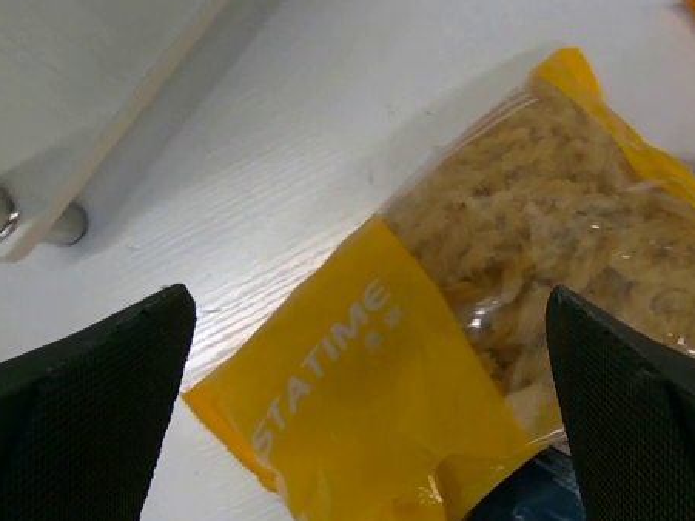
Is it more than 20 cm from the camera to point (621,14)? yes
From this vantage point, how far off is the yellow bag seen at (359,423) (centimetres)? Round it. 24 cm
Which is the far one, point (329,281) or point (627,418)? point (329,281)
